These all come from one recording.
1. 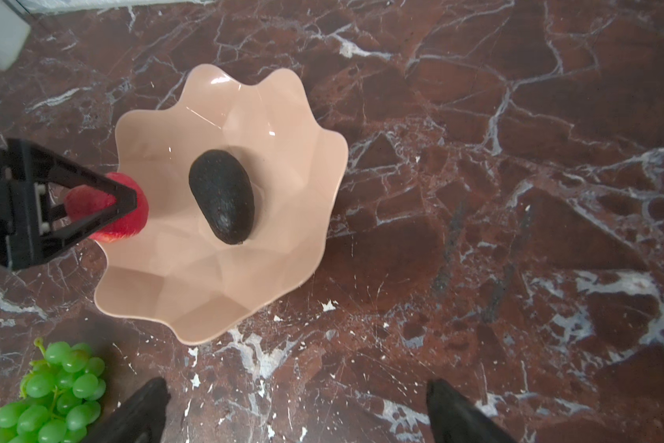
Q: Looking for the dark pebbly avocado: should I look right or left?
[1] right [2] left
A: [2] left
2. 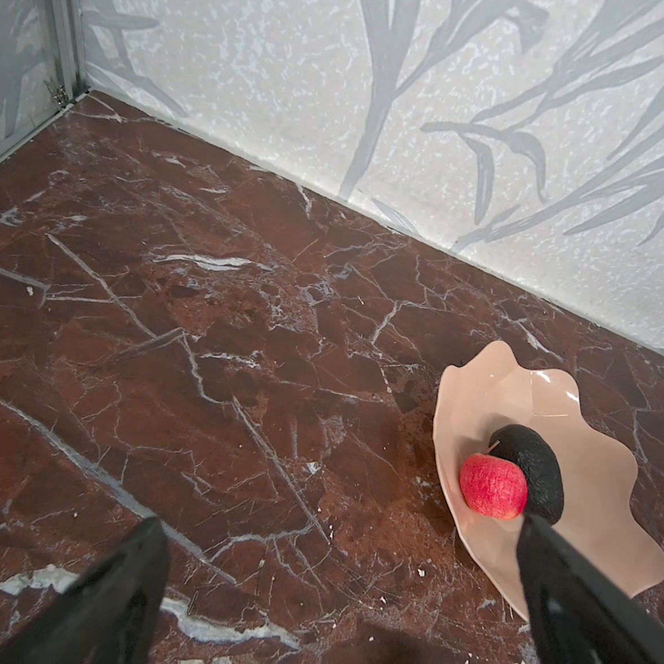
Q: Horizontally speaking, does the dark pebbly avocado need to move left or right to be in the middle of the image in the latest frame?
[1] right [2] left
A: [2] left
